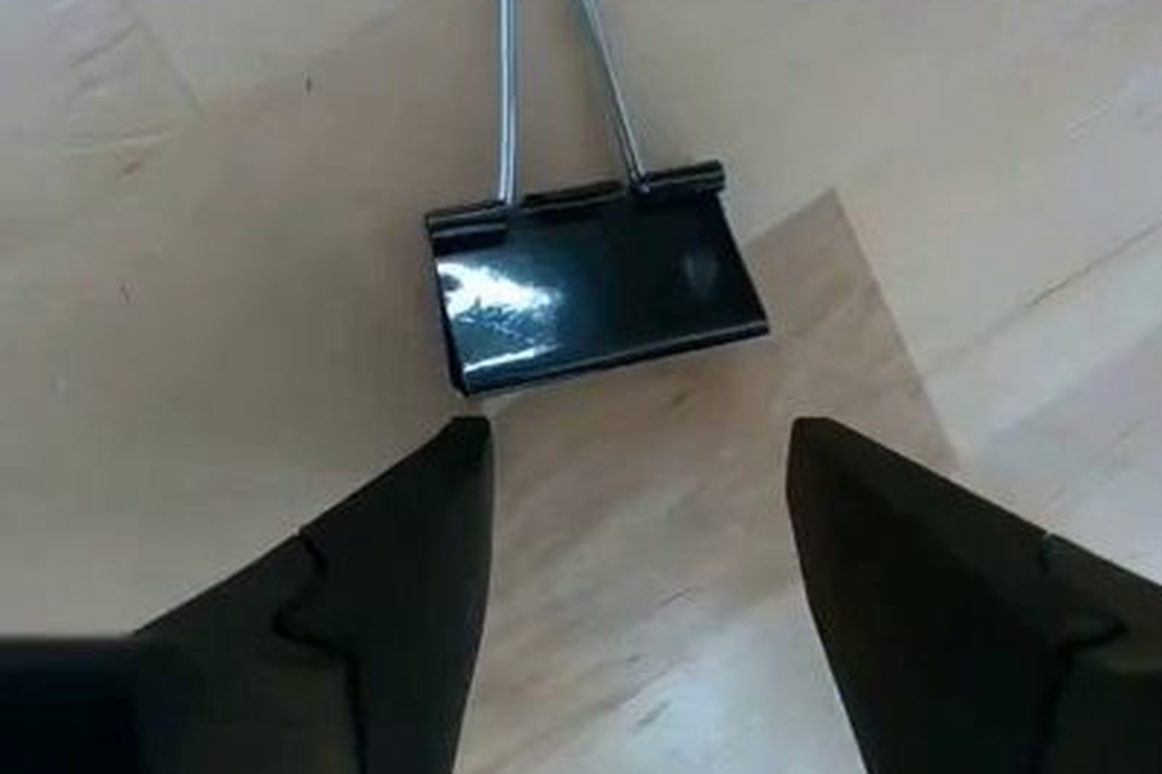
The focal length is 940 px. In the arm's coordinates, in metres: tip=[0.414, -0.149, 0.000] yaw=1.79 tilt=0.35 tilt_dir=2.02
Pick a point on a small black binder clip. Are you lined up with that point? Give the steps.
Small black binder clip: pixel (595, 294)
Spot straight below the gripper: (637, 453)
Offset right in the image ≈ -0.008 m
Offset up in the image ≈ 0.021 m
Image right, in the arm's axes = (cos(yaw), sin(yaw)) = (cos(1.79), sin(1.79)) = (-0.217, 0.976)
Image up, in the arm's axes = (-sin(yaw), cos(yaw)) = (-0.976, -0.217)
Move = offset right * image right + offset up * image up = -0.008 * (-0.217, 0.976) + 0.021 * (-0.976, -0.217) = (-0.019, -0.012) m
New position = tip + move = (0.414, -0.149) + (-0.019, -0.012) = (0.395, -0.161) m
Length of the move = sqrt((-0.019)^2 + (-0.012)^2) = 0.022 m
Lined up (within 0.02 m)? 0.022 >= 0.02, so no
